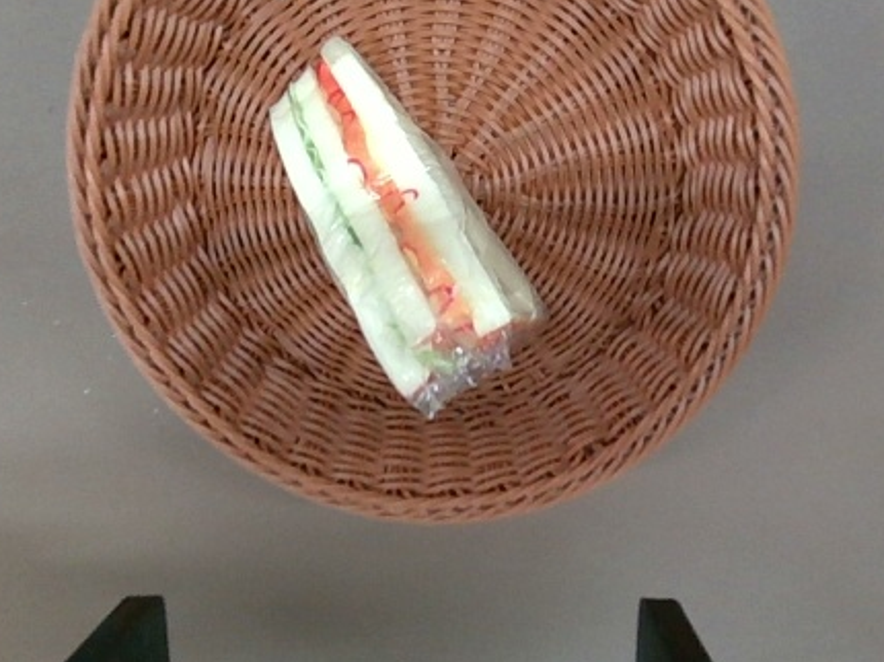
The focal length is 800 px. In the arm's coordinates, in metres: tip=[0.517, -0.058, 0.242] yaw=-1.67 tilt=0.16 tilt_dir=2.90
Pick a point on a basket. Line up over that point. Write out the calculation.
Basket: at (669, 262)
Going straight down, the gripper lands at: (436, 409)
Error right in the picture ≈ 0.101 m
Error up in the picture ≈ 0.024 m
Picture right, in the arm's axes = (cos(yaw), sin(yaw)) = (cos(-1.67), sin(-1.67)) = (-0.099, -0.995)
Picture up, in the arm's axes = (-sin(yaw), cos(yaw)) = (0.995, -0.099)
Move = error right × picture right + error up × picture up = 0.101 × (-0.099, -0.995) + 0.024 × (0.995, -0.099) = (0.014, -0.103) m
Goal = tip + move = (0.517, -0.058) + (0.014, -0.103) = (0.531, -0.161) m
Length of the move = √(0.014² + (-0.103)²) = 0.104 m
Lined up already (within 0.02 m)? 0.104 ≥ 0.02, so no
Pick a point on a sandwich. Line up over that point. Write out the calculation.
Sandwich: at (397, 229)
Going straight down, the gripper lands at: (436, 409)
Error right in the picture ≈ -0.014 m
Error up in the picture ≈ 0.054 m
Picture right, in the arm's axes = (cos(yaw), sin(yaw)) = (cos(-1.67), sin(-1.67)) = (-0.099, -0.995)
Picture up, in the arm's axes = (-sin(yaw), cos(yaw)) = (0.995, -0.099)
Move = error right × picture right + error up × picture up = -0.014 × (-0.099, -0.995) + 0.054 × (0.995, -0.099) = (0.055, 0.009) m
Goal = tip + move = (0.517, -0.058) + (0.055, 0.009) = (0.572, -0.049) m
Length of the move = √(0.055² + 0.009²) = 0.056 m
Lined up already (within 0.02 m)? 0.056 ≥ 0.02, so no
